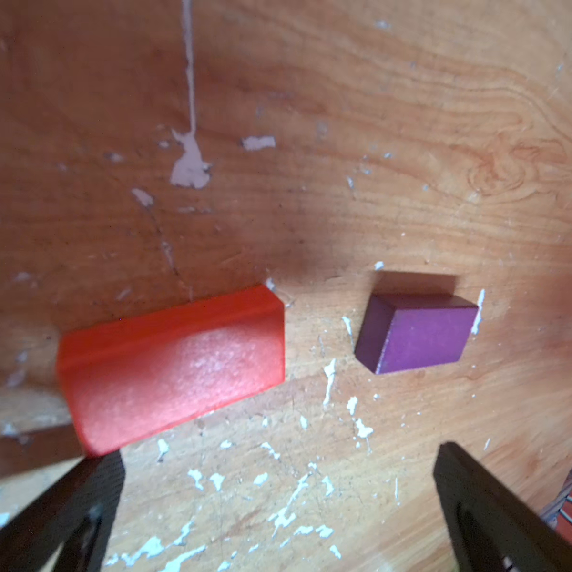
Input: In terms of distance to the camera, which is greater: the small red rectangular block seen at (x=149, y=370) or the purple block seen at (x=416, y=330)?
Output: The purple block
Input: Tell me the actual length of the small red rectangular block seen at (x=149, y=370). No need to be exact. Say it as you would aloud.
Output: Six centimetres
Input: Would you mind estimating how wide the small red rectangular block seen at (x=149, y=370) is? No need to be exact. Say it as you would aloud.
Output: Three centimetres
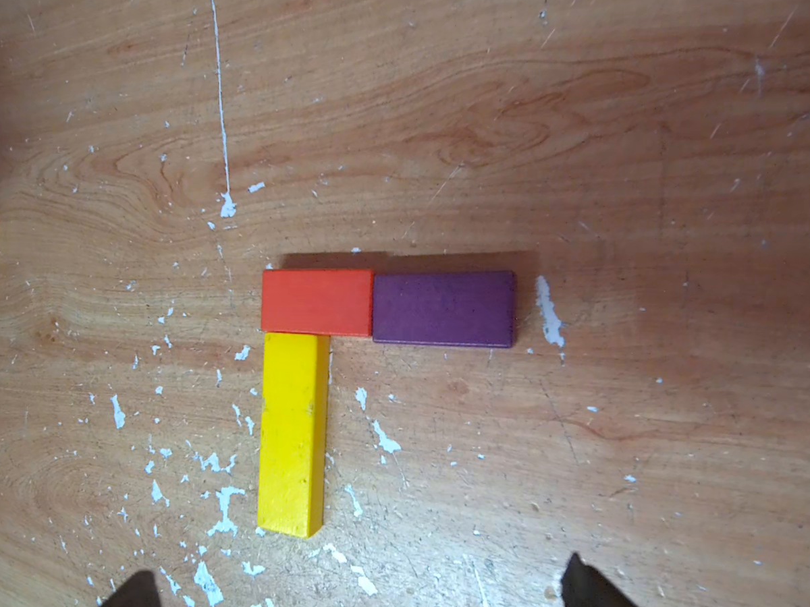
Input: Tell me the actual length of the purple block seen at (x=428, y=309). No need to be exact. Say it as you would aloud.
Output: Six centimetres
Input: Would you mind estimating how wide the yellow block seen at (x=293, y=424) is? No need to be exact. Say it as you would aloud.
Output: Three centimetres
